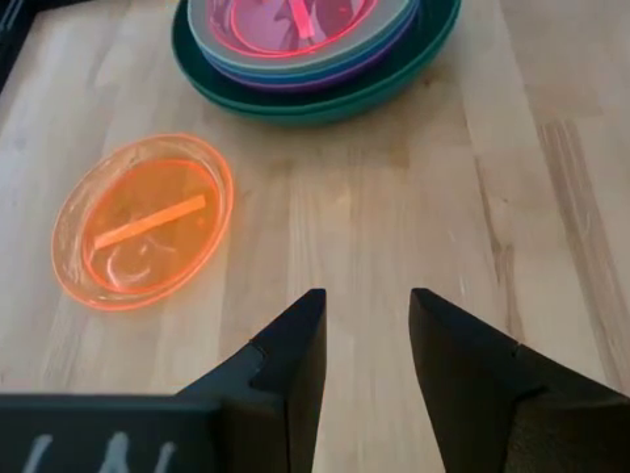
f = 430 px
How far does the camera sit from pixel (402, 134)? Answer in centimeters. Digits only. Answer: 33.2
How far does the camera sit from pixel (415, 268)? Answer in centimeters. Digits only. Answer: 28.0
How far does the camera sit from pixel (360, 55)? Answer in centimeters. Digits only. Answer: 31.1
